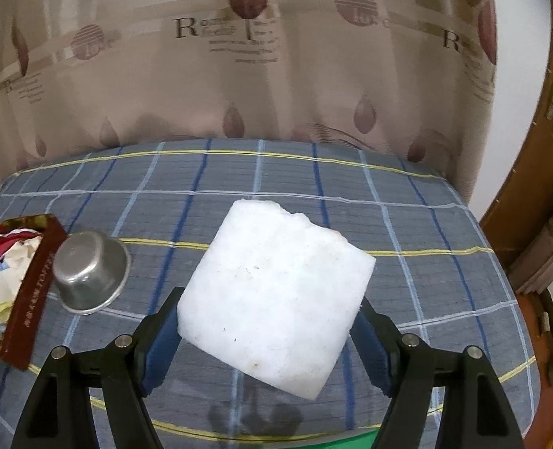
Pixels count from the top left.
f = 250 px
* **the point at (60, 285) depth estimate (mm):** 205
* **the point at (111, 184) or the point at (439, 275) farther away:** point at (111, 184)
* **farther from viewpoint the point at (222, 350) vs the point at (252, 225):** point at (252, 225)
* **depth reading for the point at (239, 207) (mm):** 107
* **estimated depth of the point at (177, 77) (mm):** 374
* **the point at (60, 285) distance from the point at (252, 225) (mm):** 278
